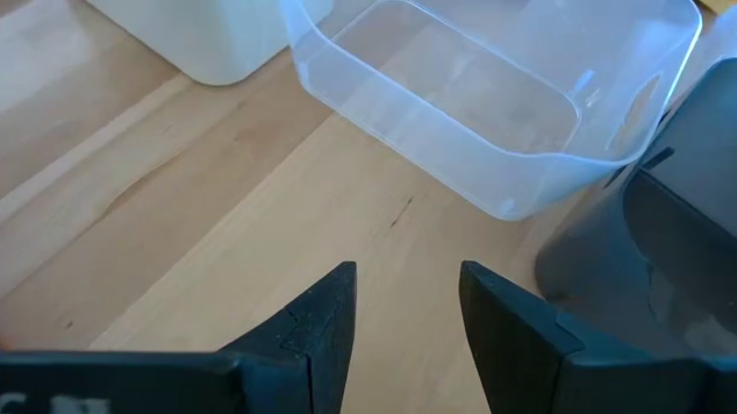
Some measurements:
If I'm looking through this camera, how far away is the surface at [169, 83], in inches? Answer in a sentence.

The surface at [169, 83] has a depth from the camera of 9.5in.

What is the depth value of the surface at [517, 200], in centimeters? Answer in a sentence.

In this image, the depth of the surface at [517, 200] is roughly 20.2cm.

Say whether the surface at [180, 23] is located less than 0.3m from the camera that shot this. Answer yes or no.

Yes

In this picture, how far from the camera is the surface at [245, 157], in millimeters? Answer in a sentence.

The surface at [245, 157] sits 225mm from the camera.

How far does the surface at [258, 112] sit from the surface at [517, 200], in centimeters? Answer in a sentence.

The distance from the surface at [517, 200] to the surface at [258, 112] is 16.5cm.

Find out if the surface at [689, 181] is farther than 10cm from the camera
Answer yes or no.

Yes

